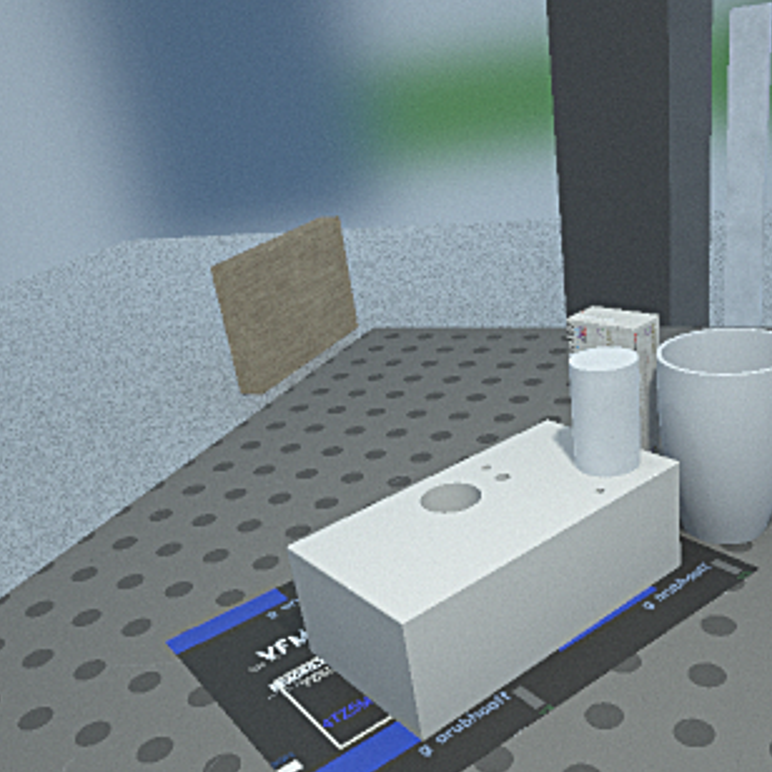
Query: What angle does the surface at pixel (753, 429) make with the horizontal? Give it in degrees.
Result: 87
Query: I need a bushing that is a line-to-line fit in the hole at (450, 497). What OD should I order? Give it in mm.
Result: 36
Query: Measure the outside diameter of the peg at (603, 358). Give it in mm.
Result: 38
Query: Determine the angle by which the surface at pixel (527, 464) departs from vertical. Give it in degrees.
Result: 90
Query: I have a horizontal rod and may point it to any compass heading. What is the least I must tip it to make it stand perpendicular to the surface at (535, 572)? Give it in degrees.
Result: 0
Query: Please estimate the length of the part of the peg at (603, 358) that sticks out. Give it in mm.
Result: 65
